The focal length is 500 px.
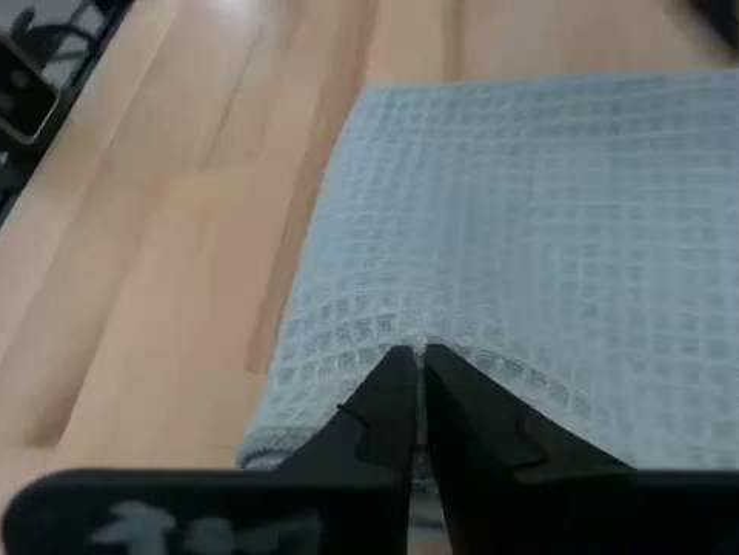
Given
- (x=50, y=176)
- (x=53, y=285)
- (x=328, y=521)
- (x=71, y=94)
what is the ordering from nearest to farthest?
(x=328, y=521) < (x=53, y=285) < (x=50, y=176) < (x=71, y=94)

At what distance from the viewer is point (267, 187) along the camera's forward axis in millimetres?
221

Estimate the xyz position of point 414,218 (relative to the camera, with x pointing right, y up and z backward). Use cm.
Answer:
(1.7, 2.2, -19.0)

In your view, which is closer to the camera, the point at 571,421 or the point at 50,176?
the point at 571,421

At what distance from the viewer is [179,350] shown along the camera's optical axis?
0.19m

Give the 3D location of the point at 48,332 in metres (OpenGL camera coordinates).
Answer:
(-0.135, -0.023, -0.209)

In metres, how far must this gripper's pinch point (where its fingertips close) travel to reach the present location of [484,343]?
0.05

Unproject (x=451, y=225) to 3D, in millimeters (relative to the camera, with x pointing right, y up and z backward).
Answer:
(30, 19, -185)

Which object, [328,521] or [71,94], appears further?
[71,94]

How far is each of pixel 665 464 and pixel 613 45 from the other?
173 mm

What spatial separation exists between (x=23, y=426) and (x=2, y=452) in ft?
0.04

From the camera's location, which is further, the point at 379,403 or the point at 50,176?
the point at 50,176

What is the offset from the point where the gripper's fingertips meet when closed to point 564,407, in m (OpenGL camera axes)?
(0.045, -0.018, -0.033)

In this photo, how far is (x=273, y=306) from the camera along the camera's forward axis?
0.19 m

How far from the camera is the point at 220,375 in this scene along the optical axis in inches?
7.04

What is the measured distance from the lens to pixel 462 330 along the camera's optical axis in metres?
0.16

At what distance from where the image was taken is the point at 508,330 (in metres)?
0.16

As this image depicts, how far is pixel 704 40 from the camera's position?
0.669 ft

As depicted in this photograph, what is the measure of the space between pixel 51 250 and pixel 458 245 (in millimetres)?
190

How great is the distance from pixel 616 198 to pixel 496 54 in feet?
0.32

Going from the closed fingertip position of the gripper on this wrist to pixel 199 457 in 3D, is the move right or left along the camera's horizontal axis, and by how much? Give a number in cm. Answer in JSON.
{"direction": "left", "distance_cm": 6.7}

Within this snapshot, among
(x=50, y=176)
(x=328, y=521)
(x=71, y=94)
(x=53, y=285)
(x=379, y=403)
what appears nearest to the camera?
(x=328, y=521)

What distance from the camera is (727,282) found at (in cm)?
15.1

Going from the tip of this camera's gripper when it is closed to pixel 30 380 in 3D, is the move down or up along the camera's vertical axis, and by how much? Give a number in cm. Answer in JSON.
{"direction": "down", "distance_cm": 2.2}

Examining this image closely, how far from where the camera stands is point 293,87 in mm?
253

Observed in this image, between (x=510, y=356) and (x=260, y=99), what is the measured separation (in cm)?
18.2
